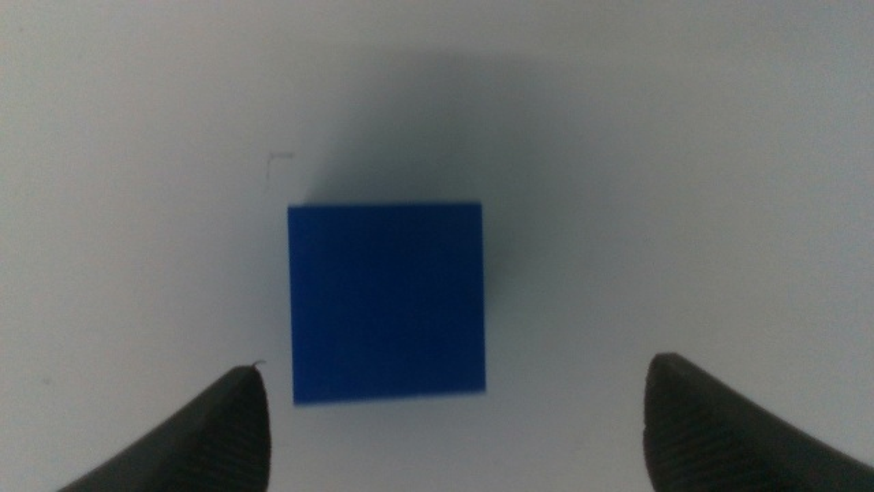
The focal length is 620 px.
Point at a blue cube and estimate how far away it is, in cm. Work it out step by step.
Pixel: (387, 258)
Edges: (292, 305), (482, 299)
Apparent size = √((482 - 292)² + (305 - 299)²) = 190 px
Physical size ≈ 5.8 cm
Distance from the camera = focal length × physical size / apparent size = 620 × 5.8 / 190 = 18.9 cm
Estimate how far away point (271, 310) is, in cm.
19.7
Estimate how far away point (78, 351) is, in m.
0.190
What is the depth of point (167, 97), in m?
0.191
